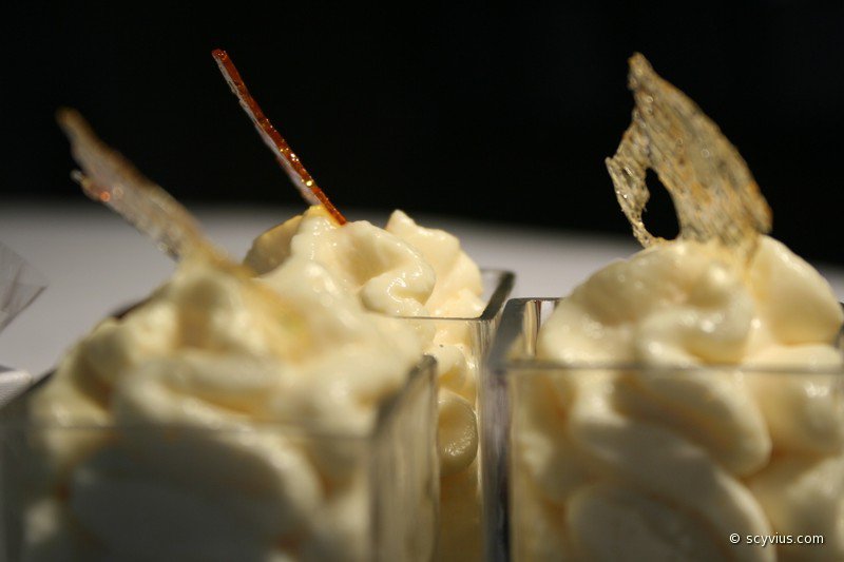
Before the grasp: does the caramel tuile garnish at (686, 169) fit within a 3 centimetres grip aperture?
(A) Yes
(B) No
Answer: (A)
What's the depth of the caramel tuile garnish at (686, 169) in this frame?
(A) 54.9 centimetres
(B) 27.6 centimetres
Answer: (B)
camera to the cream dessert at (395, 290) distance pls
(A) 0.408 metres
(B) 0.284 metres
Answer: (B)
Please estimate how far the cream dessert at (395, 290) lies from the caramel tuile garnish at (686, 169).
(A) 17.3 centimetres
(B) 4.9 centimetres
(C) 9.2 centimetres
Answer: (B)
